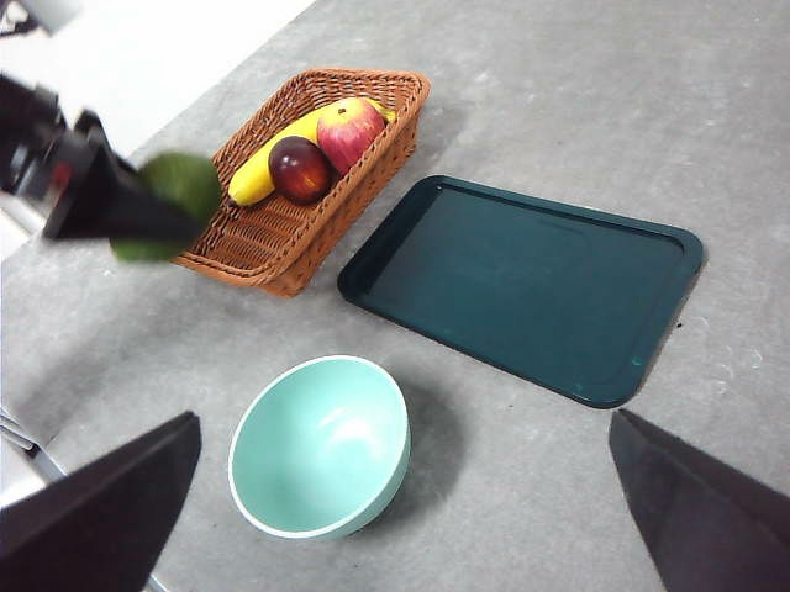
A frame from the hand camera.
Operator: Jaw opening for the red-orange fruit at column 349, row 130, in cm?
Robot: around 6.5 centimetres
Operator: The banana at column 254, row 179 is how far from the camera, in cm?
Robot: around 57.1 centimetres
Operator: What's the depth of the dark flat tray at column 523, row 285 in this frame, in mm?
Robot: around 441 millimetres
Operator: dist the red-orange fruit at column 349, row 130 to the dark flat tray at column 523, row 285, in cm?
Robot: around 22.9 centimetres
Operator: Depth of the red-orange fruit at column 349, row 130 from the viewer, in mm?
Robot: around 532 millimetres
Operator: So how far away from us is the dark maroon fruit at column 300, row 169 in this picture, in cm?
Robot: around 53.7 centimetres
